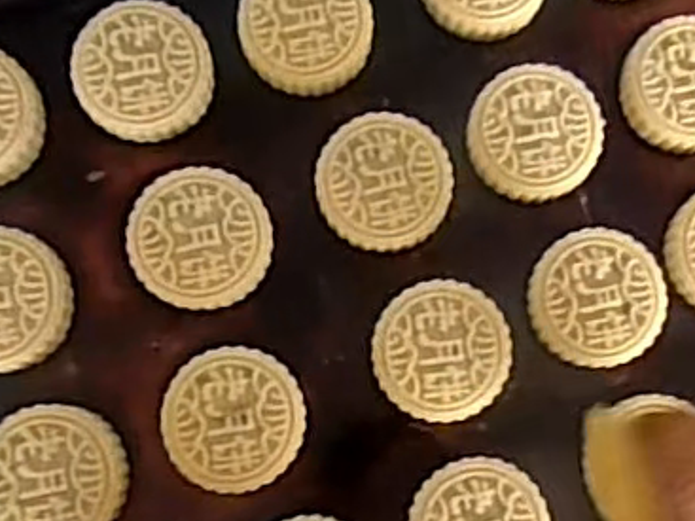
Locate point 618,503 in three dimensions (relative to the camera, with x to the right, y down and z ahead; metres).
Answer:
(0.139, 0.124, 0.525)

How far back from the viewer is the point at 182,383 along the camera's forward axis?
535mm

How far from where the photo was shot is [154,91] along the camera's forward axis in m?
0.559

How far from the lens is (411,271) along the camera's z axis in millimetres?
566

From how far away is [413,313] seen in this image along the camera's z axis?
0.540 metres

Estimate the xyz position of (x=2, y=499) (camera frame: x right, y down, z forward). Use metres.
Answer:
(-0.165, 0.116, 0.529)

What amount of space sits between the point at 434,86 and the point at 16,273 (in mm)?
241

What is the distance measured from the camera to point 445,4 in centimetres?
57.0

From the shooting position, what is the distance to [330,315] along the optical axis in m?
0.565

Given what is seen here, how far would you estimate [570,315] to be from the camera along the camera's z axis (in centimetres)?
54.0

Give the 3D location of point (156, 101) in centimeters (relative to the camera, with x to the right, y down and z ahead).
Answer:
(-9.7, -8.3, 55.9)

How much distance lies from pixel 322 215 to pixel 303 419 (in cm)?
10.7

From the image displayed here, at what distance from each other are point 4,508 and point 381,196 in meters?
0.240

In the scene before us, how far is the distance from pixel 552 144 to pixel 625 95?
0.056 metres

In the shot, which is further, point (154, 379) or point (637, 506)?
point (154, 379)

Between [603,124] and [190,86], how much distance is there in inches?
8.66

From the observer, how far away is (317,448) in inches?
21.76

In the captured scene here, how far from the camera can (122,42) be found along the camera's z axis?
56.3cm

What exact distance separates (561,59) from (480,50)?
0.151ft
